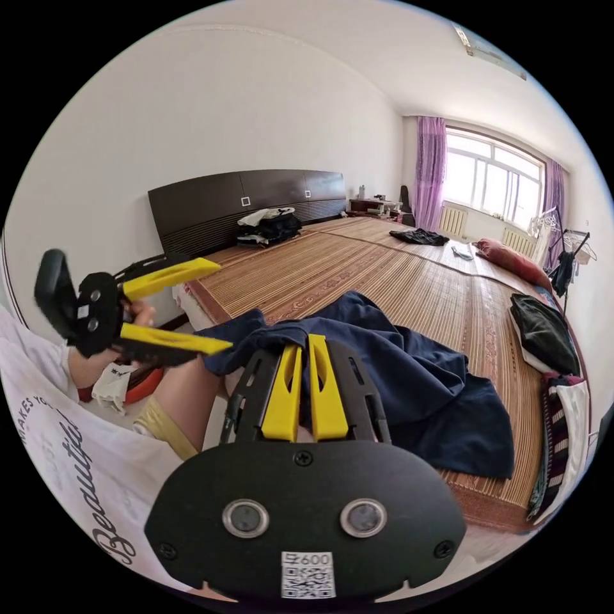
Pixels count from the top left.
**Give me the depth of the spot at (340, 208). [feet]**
about 8.5 feet

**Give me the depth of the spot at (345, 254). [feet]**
about 4.0 feet

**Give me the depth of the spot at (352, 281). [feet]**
about 3.1 feet

